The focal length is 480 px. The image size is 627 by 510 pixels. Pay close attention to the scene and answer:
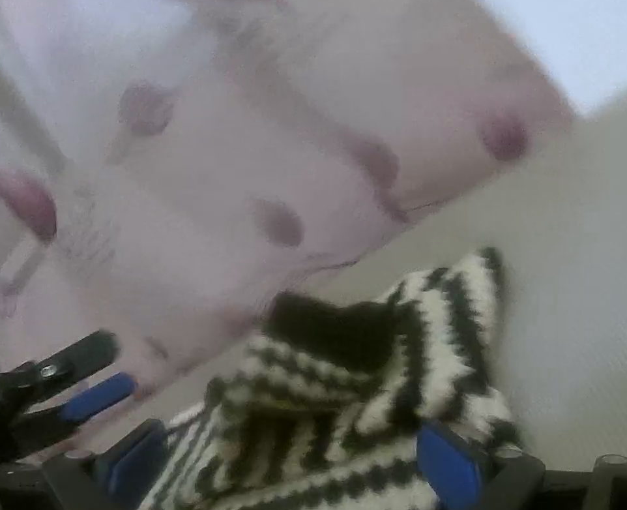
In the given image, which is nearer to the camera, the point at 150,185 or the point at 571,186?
the point at 571,186

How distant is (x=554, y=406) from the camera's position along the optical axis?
0.20 m

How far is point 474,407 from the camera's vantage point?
224 millimetres

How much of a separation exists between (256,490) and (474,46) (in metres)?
0.49

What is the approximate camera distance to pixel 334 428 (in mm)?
294

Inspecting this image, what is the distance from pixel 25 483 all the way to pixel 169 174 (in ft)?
1.92

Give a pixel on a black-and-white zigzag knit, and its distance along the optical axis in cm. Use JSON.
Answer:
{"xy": [337, 432], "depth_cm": 29.0}

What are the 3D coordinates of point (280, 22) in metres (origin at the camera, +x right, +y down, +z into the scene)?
(-0.033, -0.255, 0.491)

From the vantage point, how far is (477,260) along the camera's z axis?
35.6cm

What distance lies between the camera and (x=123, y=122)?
0.60 meters

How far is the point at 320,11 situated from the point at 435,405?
430 millimetres

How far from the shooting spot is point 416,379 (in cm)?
27.3

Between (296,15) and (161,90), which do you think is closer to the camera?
(296,15)

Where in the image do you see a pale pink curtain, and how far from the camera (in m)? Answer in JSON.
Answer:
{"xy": [167, 138], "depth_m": 0.602}

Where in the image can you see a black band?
[330, 327]

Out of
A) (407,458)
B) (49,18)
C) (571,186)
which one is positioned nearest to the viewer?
(407,458)

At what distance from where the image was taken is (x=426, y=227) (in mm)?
549

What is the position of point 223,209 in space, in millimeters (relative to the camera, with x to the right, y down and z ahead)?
(-116, -61, 631)

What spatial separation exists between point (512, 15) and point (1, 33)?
0.68 meters

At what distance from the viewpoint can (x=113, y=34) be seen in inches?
21.80
